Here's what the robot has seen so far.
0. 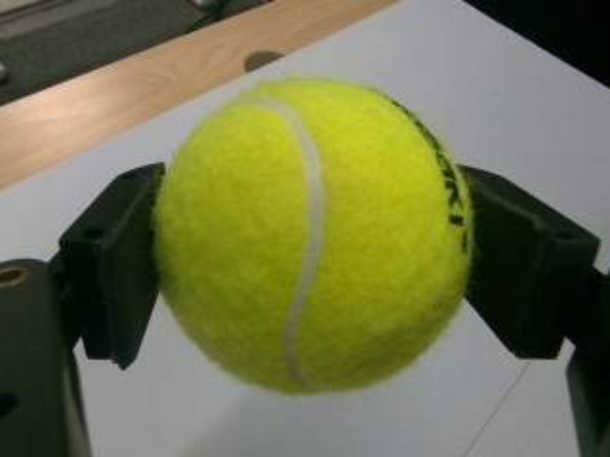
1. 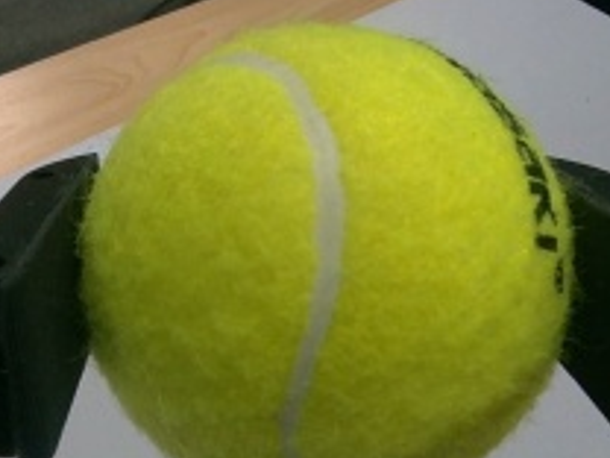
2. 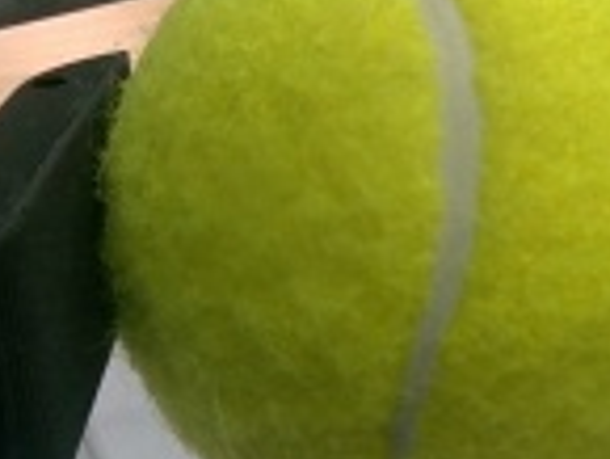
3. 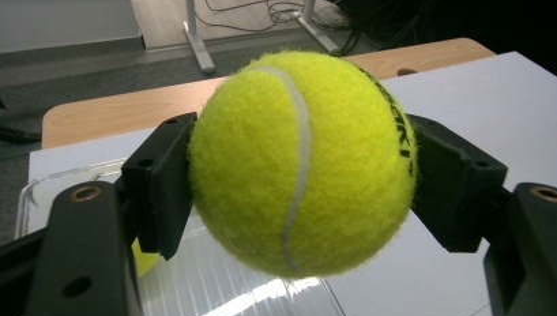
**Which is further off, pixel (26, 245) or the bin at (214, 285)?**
The bin at (214, 285).

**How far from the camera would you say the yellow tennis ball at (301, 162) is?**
Approximately 7.3 centimetres.

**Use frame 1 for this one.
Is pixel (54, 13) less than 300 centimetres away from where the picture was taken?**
Yes.

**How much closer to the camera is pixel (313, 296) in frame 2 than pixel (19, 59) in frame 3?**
137.9 centimetres.

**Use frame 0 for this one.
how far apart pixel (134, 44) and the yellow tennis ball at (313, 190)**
Approximately 161.3 centimetres.

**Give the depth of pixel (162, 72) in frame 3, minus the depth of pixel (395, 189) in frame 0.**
146.1 centimetres.

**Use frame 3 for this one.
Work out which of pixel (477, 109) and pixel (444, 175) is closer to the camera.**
Pixel (444, 175).

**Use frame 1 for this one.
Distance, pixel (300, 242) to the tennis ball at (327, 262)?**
Approximately 0.4 centimetres.

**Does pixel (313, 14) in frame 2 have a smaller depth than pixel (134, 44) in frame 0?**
Yes.

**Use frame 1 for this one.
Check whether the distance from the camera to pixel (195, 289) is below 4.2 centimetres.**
No.

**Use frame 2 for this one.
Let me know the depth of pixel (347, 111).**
Approximately 7.5 centimetres.

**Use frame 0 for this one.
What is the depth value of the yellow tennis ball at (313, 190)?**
Approximately 7.4 centimetres.

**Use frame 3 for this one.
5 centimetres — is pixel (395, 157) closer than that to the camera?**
No.

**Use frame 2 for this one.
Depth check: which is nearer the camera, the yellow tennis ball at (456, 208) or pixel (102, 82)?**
The yellow tennis ball at (456, 208).

